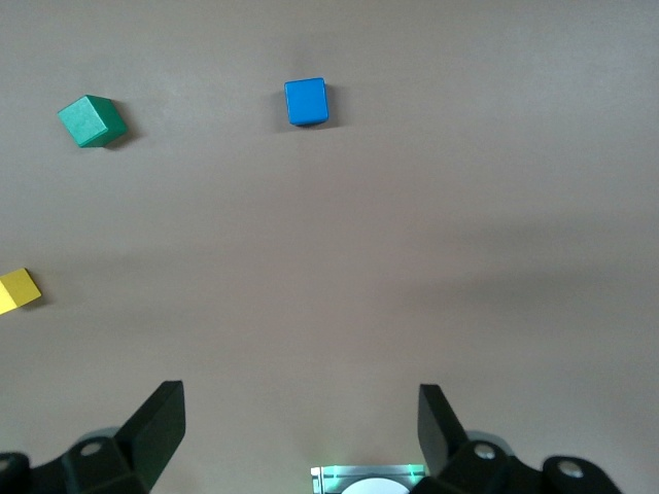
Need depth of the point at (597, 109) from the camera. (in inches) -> Around 20.8 in.
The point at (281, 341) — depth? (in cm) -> Somewhere near 63.0 cm.
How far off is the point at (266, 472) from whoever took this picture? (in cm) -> Depth: 69.7 cm.
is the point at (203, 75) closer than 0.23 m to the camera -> no
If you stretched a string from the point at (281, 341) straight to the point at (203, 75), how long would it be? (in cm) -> The distance is about 40.2 cm.
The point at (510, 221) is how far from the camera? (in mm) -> About 570 mm.
